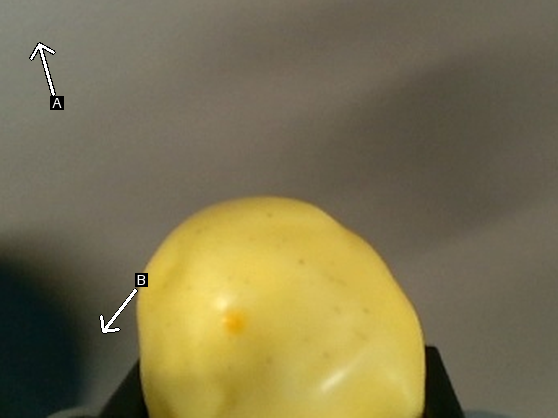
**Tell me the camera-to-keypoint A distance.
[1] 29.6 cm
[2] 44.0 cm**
[1]

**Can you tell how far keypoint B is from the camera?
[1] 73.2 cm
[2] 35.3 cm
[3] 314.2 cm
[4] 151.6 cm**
[2]

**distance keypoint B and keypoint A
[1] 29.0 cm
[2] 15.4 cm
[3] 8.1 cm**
[2]

